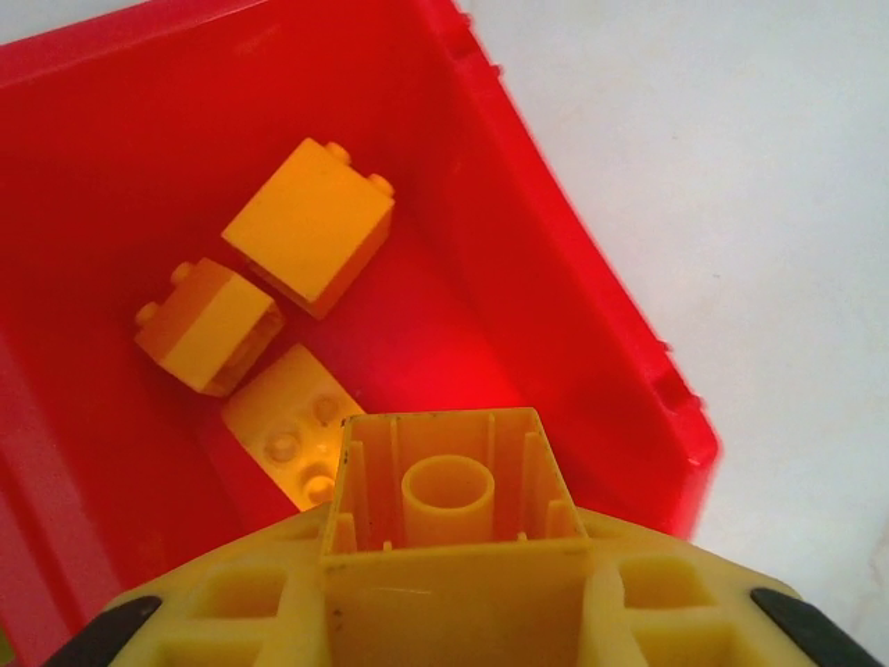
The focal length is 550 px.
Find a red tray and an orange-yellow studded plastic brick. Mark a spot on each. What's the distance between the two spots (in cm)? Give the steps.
Red tray: pixel (149, 114), depth ≈ 12.7 cm
Orange-yellow studded plastic brick: pixel (310, 229), depth ≈ 15.1 cm
Gap in the image plane ≈ 4.0 cm
Depth gap = 15.1 − 12.7 = 2.4 cm
Straight-line distance = √(gap in the image plane² + depth gap²) = √(4.0² + 2.4²) = 4.7 cm
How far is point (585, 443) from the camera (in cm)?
15.3
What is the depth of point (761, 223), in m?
0.218
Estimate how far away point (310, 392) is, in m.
0.154
